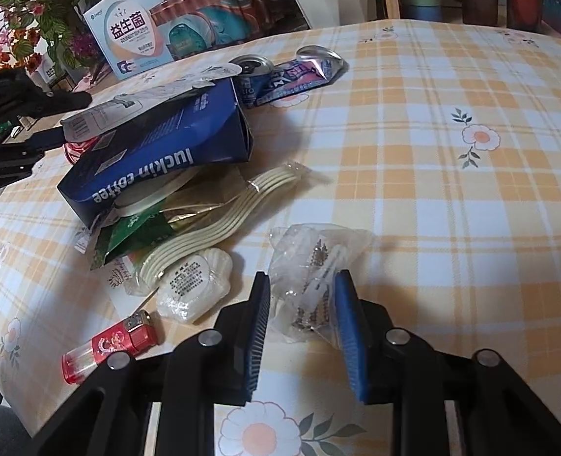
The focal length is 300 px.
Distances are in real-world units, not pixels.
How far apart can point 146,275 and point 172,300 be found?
0.026 m

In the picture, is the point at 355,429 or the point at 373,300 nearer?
the point at 355,429

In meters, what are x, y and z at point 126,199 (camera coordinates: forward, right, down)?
(0.183, -0.103, -0.018)

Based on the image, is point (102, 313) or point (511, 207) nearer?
point (511, 207)

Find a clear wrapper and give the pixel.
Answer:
[317, 256]

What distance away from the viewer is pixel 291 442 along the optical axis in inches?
4.29

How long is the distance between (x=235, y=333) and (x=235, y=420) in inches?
2.76

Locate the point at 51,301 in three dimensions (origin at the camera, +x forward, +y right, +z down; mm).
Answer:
(204, -201, 68)

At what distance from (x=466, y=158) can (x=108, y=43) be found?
32.80 inches

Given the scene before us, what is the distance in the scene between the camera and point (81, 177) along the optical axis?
196 mm

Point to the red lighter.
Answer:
(110,347)

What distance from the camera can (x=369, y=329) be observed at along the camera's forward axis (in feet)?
0.273

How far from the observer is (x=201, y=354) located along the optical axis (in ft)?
0.242

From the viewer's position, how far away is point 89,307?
0.187 meters

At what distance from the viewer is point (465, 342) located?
0.364 feet

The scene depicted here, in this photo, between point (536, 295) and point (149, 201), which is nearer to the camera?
point (536, 295)

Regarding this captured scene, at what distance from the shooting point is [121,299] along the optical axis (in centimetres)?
18.3

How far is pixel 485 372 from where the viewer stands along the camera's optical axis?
57 mm

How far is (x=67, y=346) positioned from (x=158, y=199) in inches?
5.33
